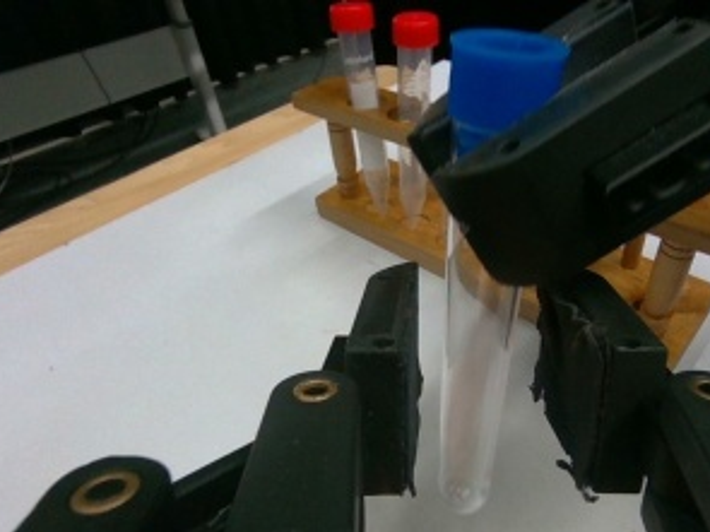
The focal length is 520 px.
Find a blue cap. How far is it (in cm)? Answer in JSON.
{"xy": [506, 61], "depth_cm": 7.0}
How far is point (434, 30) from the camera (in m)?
0.243
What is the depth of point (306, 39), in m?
2.376
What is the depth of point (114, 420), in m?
0.244
